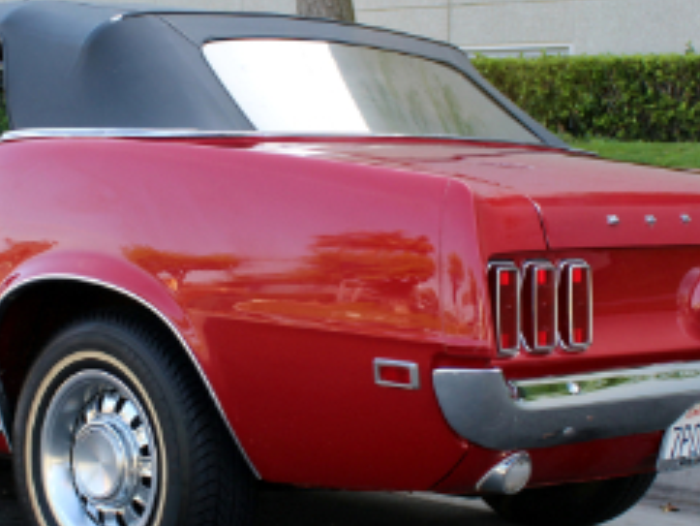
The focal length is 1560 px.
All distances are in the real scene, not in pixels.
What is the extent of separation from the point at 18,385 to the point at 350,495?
157cm

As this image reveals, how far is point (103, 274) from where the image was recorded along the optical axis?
156 inches

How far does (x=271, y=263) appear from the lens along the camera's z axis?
368 centimetres

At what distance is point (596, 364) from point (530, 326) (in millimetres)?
237

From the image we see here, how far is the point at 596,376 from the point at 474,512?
1.94 metres

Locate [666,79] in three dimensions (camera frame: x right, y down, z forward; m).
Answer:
(2.94, -1.71, 14.78)

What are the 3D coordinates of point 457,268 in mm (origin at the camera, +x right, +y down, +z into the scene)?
(231, 12, 3412)

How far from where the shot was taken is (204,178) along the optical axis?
385 centimetres

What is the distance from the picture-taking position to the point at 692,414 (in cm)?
390

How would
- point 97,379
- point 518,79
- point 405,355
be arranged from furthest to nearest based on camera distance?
point 518,79 → point 97,379 → point 405,355

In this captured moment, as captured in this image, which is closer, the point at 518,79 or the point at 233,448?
the point at 233,448

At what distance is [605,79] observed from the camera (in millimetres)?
15073

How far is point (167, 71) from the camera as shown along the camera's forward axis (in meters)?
4.35

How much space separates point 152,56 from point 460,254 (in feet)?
4.52

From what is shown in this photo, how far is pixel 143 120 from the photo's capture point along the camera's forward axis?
429 centimetres

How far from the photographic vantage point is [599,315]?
3.68 m

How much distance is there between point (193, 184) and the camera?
387cm

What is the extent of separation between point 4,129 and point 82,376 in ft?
2.92

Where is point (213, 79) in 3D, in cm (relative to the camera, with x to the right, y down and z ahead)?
(-38, -51, 435)

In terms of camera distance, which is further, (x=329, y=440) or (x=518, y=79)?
(x=518, y=79)

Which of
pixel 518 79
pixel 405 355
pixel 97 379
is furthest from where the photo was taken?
pixel 518 79

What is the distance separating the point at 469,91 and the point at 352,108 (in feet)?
2.36

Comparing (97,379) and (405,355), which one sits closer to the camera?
(405,355)
